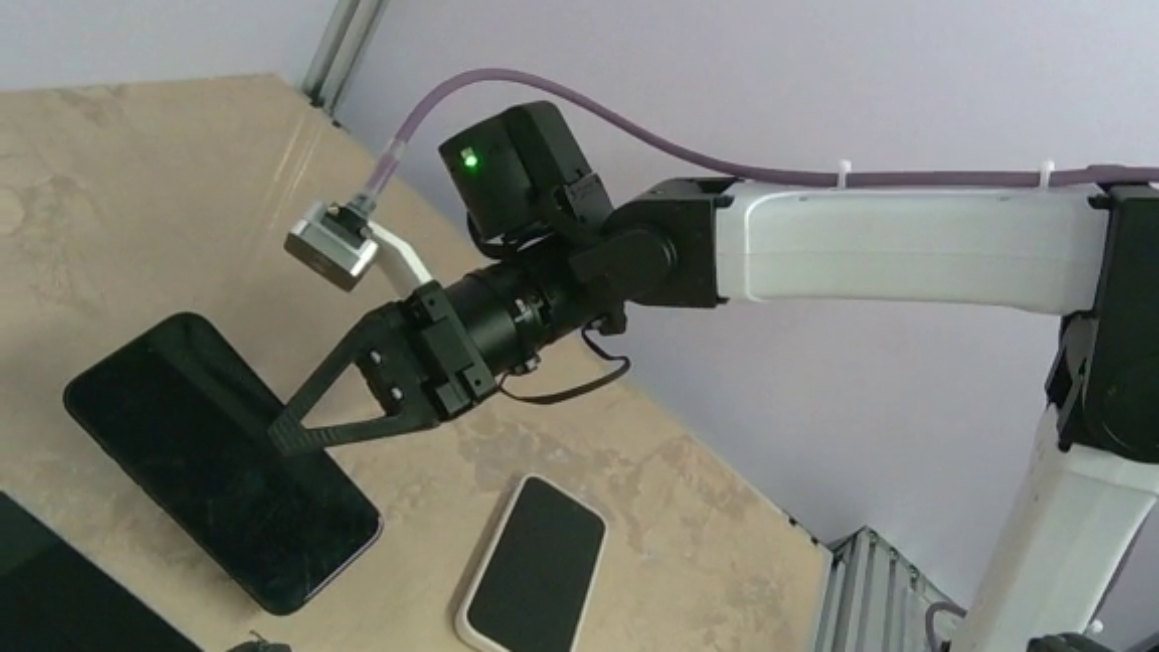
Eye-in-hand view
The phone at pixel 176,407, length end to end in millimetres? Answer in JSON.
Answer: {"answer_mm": 145}
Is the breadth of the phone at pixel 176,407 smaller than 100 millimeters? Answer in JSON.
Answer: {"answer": true}
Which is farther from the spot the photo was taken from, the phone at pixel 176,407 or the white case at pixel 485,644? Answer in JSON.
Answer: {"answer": "white case"}
